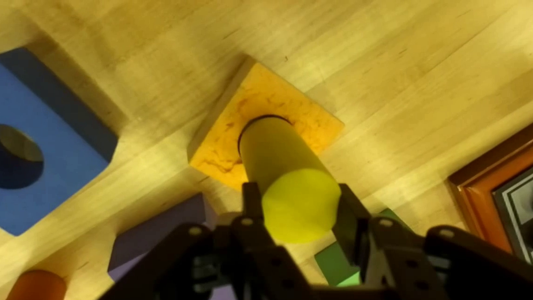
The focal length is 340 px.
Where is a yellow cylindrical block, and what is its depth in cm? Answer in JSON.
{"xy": [300, 189], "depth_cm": 14.8}
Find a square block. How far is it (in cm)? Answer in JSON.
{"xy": [260, 94], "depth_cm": 20.0}
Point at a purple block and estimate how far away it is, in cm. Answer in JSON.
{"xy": [142, 237], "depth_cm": 23.6}
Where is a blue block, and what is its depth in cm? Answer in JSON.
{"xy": [13, 94], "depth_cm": 16.6}
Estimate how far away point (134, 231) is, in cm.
24.7
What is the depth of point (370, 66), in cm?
22.5
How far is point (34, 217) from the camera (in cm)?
19.7
